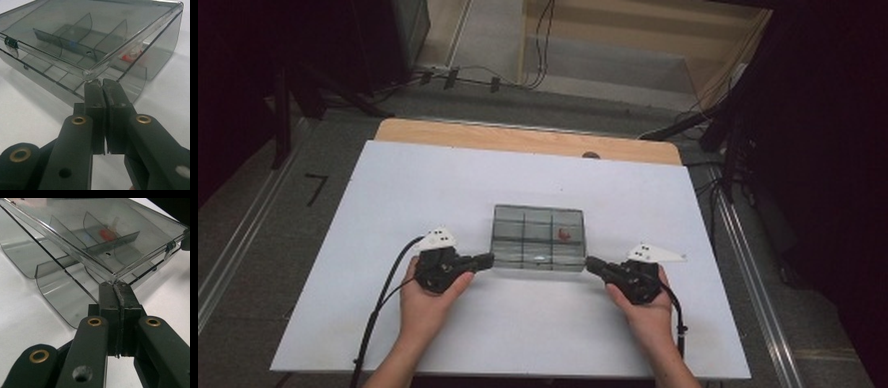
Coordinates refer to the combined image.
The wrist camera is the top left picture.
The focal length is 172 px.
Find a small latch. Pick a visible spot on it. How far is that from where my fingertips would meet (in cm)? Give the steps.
Where the fingertips would meet: pixel (101, 108), depth ≈ 11.2 cm
Small latch: pixel (12, 43), depth ≈ 16.8 cm
Ahead = object depth - fingertip depth = 16.8 - 11.2 = 5.6 cm
Right of the fingertips ≈ -8.4 cm
Down from the fingertips ≈ -6.0 cm
Straight-line distance = √(ahead² + right² + down²) = √(5.6² + (-8.4)² + (-6.0)²) = 11.7 cm
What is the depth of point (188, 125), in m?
0.131
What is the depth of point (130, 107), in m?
0.077
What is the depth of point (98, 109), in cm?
7.8
